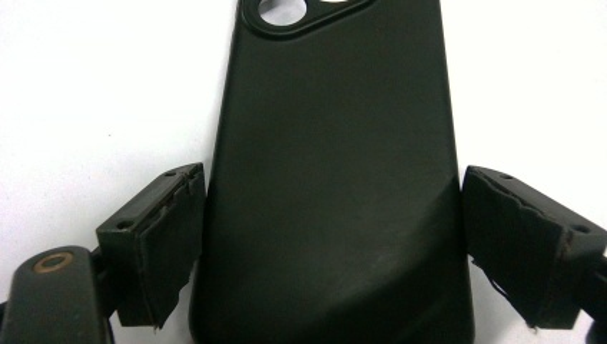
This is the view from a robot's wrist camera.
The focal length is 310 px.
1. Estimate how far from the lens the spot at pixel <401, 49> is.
About 10.1 cm.
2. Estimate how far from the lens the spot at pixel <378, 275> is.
About 8.4 cm.
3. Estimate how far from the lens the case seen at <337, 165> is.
About 9.2 cm.
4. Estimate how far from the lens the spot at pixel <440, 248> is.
About 8.5 cm.
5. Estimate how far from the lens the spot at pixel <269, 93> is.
About 9.8 cm.
